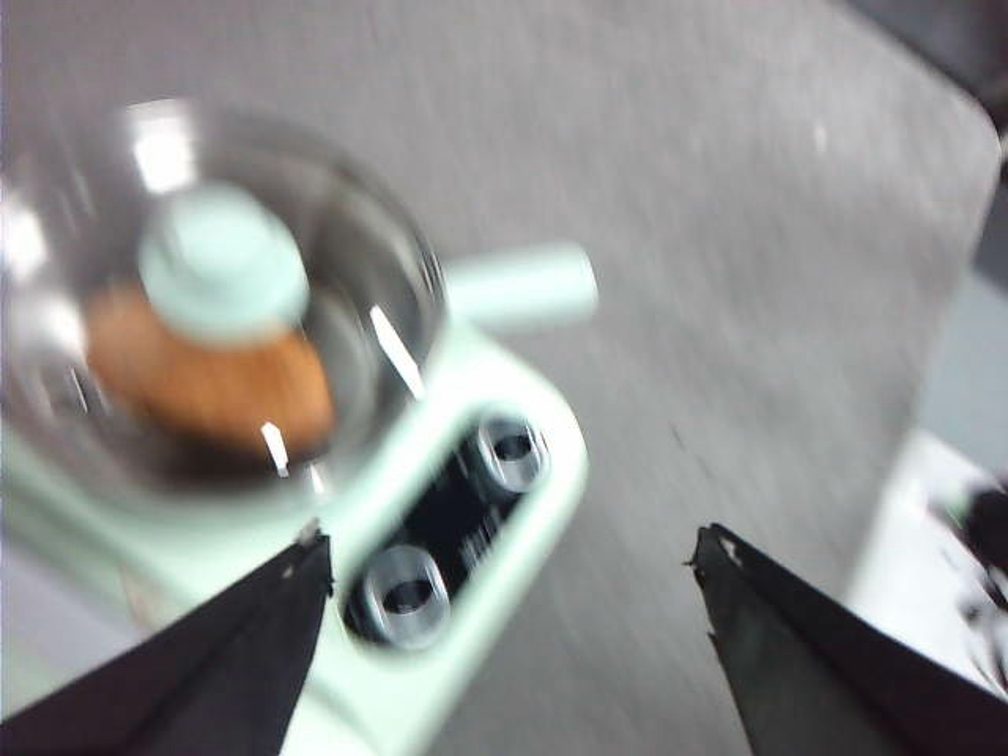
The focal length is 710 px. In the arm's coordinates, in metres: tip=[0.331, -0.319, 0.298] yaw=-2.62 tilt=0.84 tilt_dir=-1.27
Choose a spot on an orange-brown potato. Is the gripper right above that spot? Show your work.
Orange-brown potato: pixel (207, 386)
Going straight down, the gripper lands at: (400, 659)
Error right in the image ≈ -0.080 m
Error up in the image ≈ 0.078 m
Image right, in the arm's axes = (cos(yaw), sin(yaw)) = (cos(-2.62), sin(-2.62)) = (-0.867, -0.498)
Image up, in the arm's axes = (-sin(yaw), cos(yaw)) = (0.498, -0.867)
Move = error right × image right + error up × image up = -0.080 × (-0.867, -0.498) + 0.078 × (0.498, -0.867) = (0.108, -0.028) m
Goal = tip + move = (0.331, -0.319) + (0.108, -0.028) = (0.439, -0.347) m
Length of the move = √(0.108² + (-0.028)²) = 0.112 m
Lined up (within 0.02 m)? 0.112 ≥ 0.02, so no
